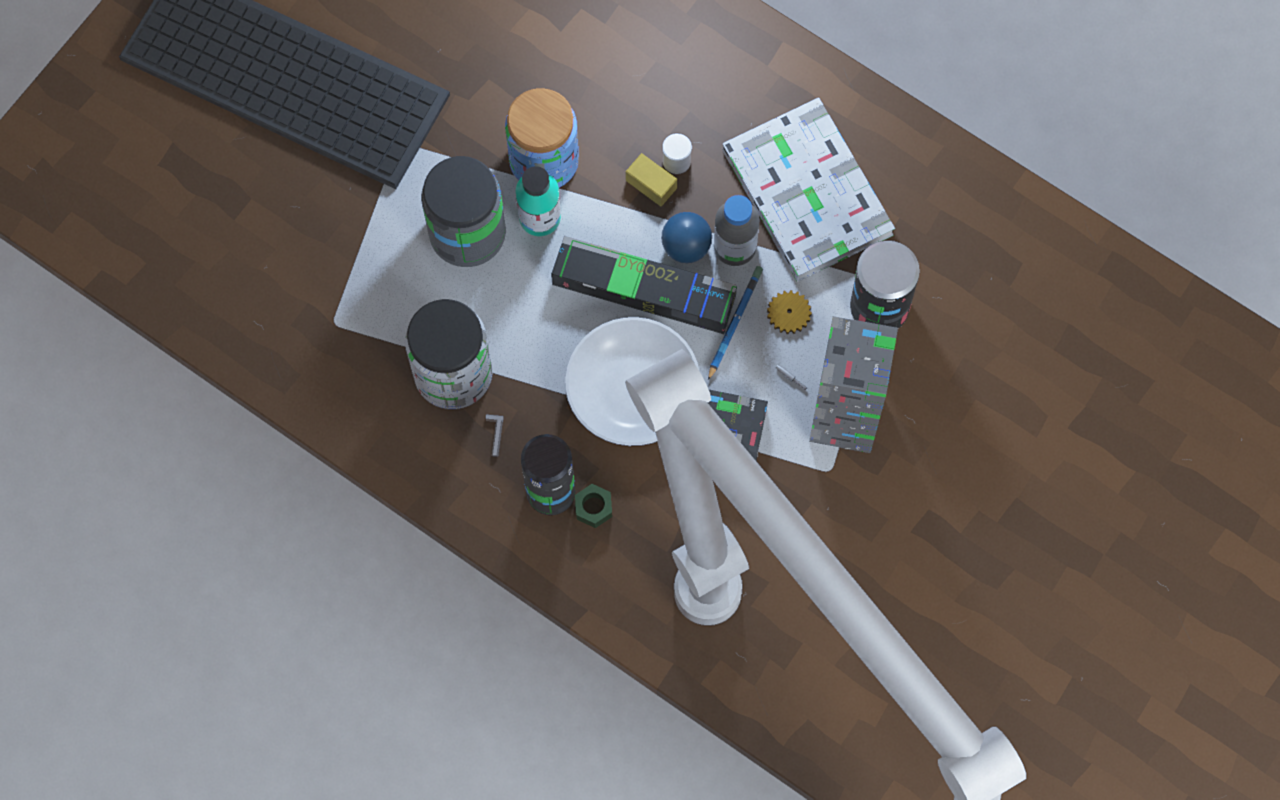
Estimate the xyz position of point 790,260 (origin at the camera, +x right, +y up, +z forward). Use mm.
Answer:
(166, 154, 2923)

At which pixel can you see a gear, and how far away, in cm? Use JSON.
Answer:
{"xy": [786, 318], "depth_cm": 291.6}

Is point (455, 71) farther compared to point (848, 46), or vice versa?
point (848, 46)

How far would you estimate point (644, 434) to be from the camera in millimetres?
2868

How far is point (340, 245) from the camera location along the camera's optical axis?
2954 millimetres

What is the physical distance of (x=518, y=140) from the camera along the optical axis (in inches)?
112.82

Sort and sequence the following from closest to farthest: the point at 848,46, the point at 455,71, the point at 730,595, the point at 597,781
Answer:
the point at 730,595
the point at 455,71
the point at 597,781
the point at 848,46

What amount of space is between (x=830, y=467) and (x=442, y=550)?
87.0 cm

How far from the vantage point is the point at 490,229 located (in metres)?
2.87

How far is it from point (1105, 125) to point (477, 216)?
4.205 feet

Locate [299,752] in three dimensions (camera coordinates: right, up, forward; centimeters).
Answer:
(-45.1, -46.7, 350.4)

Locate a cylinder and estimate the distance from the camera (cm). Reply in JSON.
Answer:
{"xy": [676, 153], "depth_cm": 294.2}

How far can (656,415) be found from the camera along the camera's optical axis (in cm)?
238.4

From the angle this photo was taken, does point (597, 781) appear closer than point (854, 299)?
No

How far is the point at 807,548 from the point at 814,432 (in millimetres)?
475

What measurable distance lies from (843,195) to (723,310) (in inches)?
7.72

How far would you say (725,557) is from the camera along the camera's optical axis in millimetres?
2669

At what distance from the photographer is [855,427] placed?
280.0cm

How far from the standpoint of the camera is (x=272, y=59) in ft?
9.87
